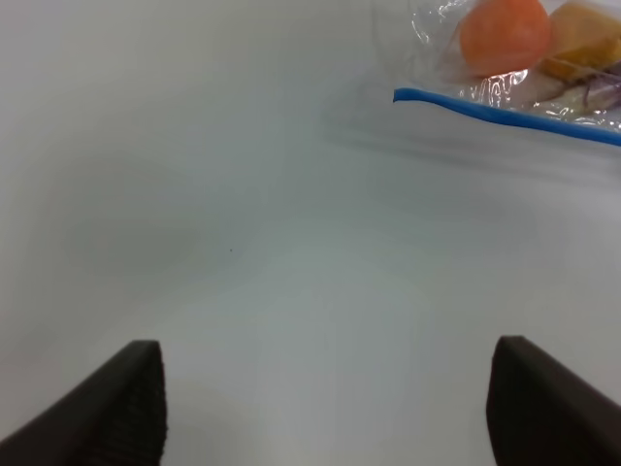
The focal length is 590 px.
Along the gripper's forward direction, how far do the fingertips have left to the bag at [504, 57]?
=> approximately 0.420 m
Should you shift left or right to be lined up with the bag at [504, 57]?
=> right
